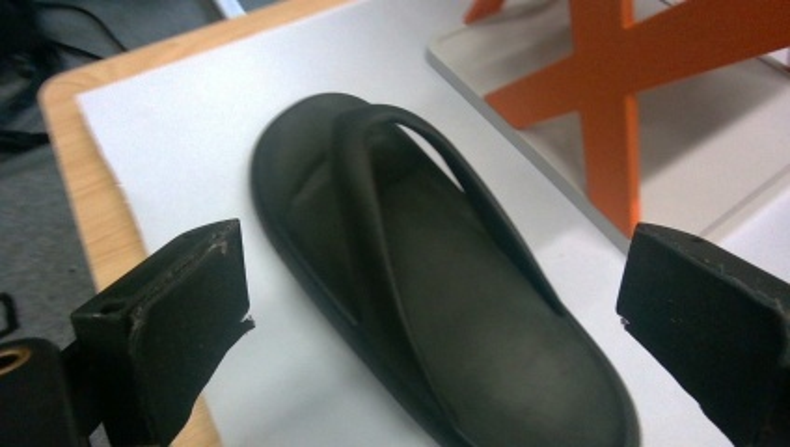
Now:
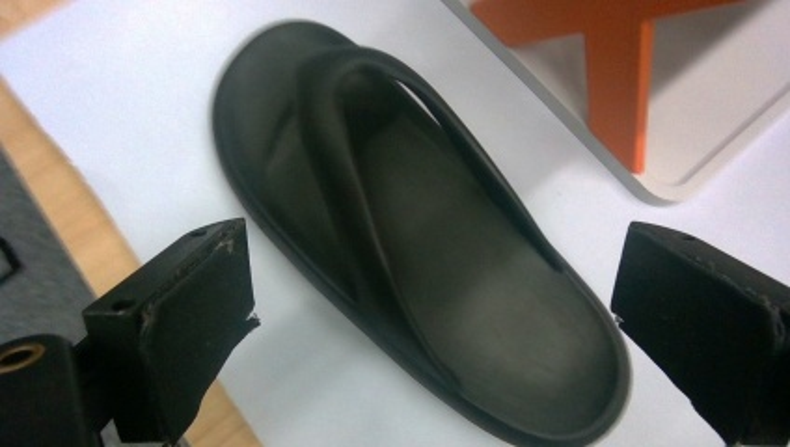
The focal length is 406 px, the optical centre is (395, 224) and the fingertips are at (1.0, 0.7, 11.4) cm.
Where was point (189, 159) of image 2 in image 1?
[225, 192]
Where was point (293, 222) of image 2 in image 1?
[310, 248]
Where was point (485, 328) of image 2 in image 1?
[488, 368]
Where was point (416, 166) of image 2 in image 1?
[428, 213]
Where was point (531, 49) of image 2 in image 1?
[536, 132]
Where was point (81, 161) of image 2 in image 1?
[129, 184]
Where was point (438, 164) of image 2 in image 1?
[449, 213]
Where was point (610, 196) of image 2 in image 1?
[610, 262]
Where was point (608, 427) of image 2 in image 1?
out of view
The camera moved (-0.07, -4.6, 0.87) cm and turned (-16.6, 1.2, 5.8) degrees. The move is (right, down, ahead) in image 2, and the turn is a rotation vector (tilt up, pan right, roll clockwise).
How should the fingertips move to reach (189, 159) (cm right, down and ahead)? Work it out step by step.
Match in image 1: (225, 192)
Lens distortion: small
With the camera's turn undone = (225, 192) rotated by (16.6, -1.2, -5.8) degrees = (195, 86)
Disparity in y = 86 - 159 = -73 px
Pixels from centre = 86 - 224 = -138 px
Depth = (focal length * move down - pixels from centre * move ahead) / disparity = (406 * (-4.6) - (-138) * 0.87) / (-73) = (-1867.6 - (-120.06)) / (-73) = -1747.54 / (-73) = 23.9 cm
Right of the camera = (x - centre x) * depth / focal length = (189 - 395) * 23.9 / 406 = -12.1 cm
Down from the camera = (y - centre y) * depth / focal length = (159 - 224) * 23.9 / 406 = -3.8 cm
From the fingertips = (right, down, depth) - fingertips = (-12.1, -3.8, 23.9) - (1.0, 0.7, 11.4) = (-13.1, -4.5, 12.5) cm
Would closing now pinch that exact spot? no
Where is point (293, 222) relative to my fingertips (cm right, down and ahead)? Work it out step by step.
Match in image 1: (310, 248)
Lens distortion: small
With the camera's turn undone = (310, 248) rotated by (16.6, -1.2, -5.8) degrees = (296, 138)
Disparity in y = 138 - 222 = -84 px
Pixels from centre = 138 - 224 = -86 px
Depth = (focal length * move down - pixels from centre * move ahead) / disparity = (406 * (-4.6) - (-86) * 0.87) / (-84) = (-1867.6 - (-74.82)) / (-84) = -1792.78 / (-84) = 21.3 cm
Right of the camera = (x - centre x) * depth / focal length = (293 - 395) * 21.3 / 406 = -5.4 cm
Down from the camera = (y - centre y) * depth / focal length = (222 - 224) * 21.3 / 406 = -0.1 cm
From the fingertips = (right, down, depth) - fingertips = (-5.4, -0.1, 21.3) - (1.0, 0.7, 11.4) = (-6.4, -0.8, 9.9) cm
Would closing now pinch that exact spot? no
